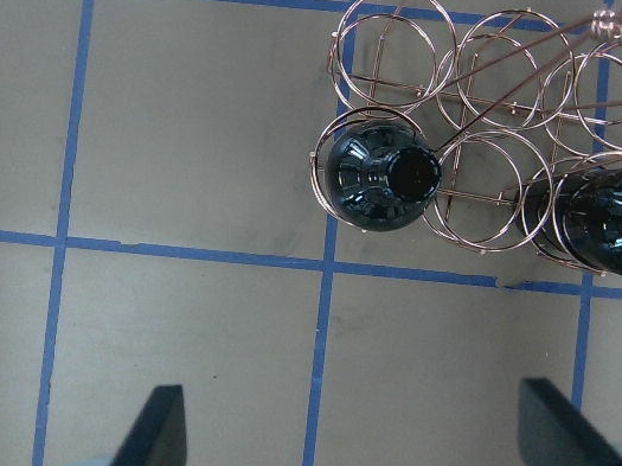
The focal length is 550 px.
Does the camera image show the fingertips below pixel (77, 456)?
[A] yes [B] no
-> [B]
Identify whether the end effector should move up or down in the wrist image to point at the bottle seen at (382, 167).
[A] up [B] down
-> [A]
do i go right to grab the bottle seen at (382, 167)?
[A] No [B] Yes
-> [B]
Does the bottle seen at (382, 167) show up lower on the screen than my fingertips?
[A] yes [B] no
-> [B]
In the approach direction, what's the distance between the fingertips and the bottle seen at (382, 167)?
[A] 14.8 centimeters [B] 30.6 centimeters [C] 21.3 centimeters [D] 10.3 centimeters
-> [D]
